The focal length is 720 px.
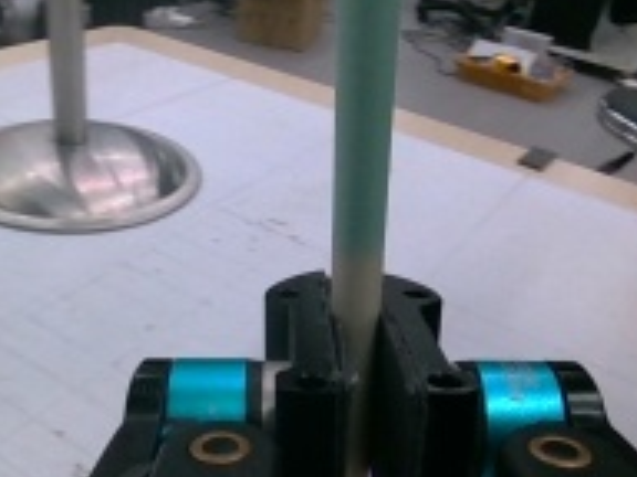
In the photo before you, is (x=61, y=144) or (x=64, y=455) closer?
(x=64, y=455)

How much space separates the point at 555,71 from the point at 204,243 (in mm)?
2944

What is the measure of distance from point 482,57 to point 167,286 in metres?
2.86

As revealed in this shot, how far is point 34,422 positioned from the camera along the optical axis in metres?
0.24

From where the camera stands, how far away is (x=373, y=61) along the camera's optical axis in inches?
2.56

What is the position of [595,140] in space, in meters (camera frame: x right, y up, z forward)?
(0.946, 0.330, 2.562)

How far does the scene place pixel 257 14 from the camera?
297.5cm

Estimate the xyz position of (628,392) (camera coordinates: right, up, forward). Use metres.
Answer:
(0.133, -0.067, 0.312)

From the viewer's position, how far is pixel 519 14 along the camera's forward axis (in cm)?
362.5

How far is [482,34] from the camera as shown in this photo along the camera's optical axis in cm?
358.7

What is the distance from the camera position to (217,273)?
34.3 centimetres

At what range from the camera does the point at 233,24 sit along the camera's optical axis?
3.22 m

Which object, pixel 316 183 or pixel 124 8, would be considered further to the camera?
pixel 124 8

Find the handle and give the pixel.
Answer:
[363,104]

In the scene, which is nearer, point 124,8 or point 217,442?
point 217,442

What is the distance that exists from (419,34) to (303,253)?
3407mm

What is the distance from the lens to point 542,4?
3441 millimetres

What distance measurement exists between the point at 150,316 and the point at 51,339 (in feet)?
0.14
